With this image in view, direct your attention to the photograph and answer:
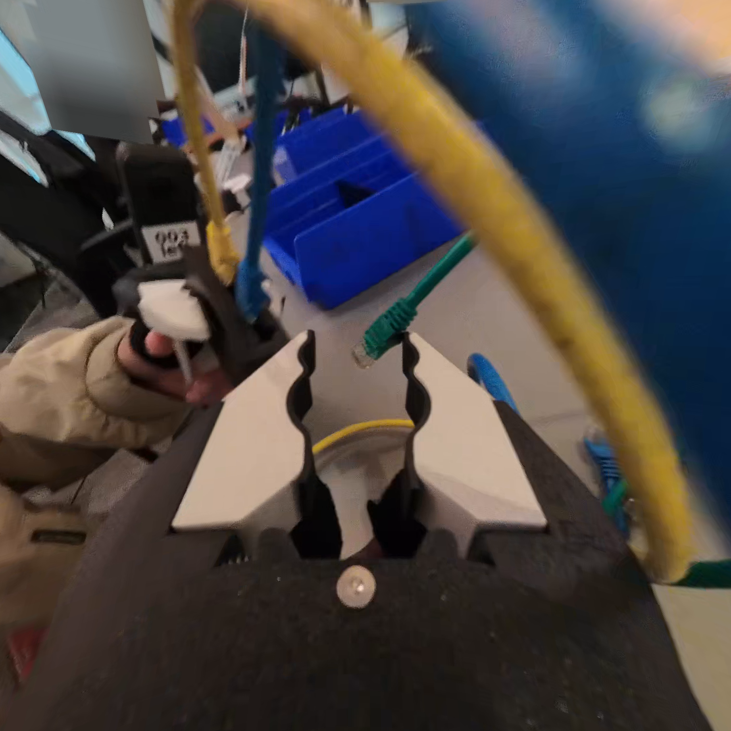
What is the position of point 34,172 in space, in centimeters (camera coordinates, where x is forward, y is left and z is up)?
(342.6, 356.9, 208.6)

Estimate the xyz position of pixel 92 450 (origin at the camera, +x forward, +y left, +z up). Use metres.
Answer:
(0.319, 0.274, -0.085)

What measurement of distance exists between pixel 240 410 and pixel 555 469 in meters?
0.081

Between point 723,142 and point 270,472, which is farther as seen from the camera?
point 270,472

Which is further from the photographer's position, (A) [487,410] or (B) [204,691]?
(A) [487,410]

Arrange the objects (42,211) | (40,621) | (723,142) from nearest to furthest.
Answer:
(723,142), (40,621), (42,211)

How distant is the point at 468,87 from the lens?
0.121ft

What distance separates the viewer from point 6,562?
0.765 feet

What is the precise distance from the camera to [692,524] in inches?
6.56

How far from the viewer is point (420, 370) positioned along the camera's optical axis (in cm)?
10.6

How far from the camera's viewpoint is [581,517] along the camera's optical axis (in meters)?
0.064

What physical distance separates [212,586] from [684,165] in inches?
3.03

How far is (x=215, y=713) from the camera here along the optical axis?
0.125ft

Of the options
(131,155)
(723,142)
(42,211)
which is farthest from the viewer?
(42,211)

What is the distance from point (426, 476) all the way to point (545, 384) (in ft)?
0.700

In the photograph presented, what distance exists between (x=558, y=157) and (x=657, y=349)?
0.95 inches

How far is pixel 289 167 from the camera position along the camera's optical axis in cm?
85.6

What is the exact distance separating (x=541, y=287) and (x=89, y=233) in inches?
61.21

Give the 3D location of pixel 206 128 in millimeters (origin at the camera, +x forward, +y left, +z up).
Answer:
(1618, 805, 1202)

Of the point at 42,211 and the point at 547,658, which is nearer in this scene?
the point at 547,658

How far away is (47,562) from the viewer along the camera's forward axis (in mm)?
249

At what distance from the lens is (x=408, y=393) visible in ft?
0.356

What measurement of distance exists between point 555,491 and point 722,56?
0.357 m
